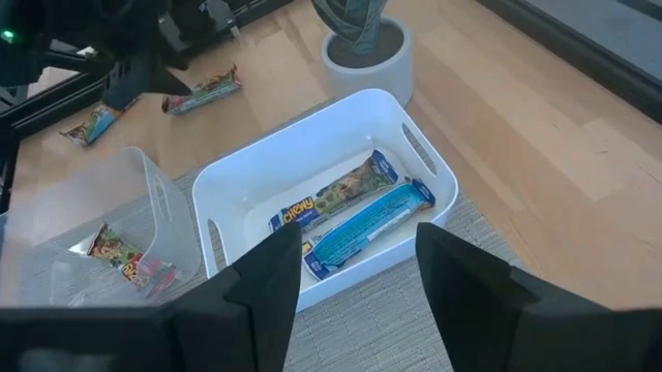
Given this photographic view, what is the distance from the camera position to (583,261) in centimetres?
26.3

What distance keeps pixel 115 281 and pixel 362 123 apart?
31.8 cm

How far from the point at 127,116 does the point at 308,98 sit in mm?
298

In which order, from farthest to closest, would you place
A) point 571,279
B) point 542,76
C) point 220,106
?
point 220,106 → point 542,76 → point 571,279

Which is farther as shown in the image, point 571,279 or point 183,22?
point 183,22

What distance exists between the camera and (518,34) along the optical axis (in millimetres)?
398

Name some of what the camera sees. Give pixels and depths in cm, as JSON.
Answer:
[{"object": "white tray", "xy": [223, 186], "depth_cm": 32.0}]

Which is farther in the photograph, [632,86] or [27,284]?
[27,284]

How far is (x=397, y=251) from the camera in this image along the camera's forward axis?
0.261 m

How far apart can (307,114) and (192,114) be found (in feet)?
0.590

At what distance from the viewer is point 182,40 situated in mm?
537

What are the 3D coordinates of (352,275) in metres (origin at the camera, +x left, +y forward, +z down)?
(-0.017, 0.265, 0.071)

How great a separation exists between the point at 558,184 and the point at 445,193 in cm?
12.0

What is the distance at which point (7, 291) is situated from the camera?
0.395m

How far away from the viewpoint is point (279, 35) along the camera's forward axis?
1.709ft

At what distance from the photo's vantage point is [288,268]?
82mm

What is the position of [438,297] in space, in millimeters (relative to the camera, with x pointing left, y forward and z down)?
(-29, 90, 30)

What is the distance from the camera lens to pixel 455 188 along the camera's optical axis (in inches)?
9.02
